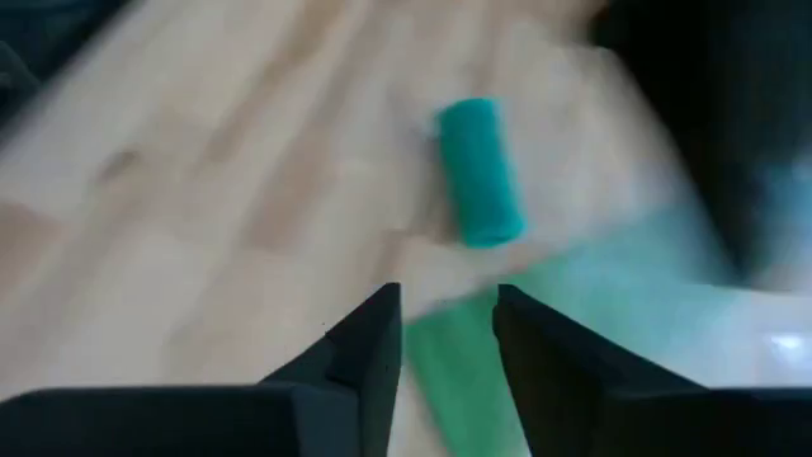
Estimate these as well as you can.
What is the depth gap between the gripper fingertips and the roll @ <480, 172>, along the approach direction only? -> approx. 18.2 centimeters
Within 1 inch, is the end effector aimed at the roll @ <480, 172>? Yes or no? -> no
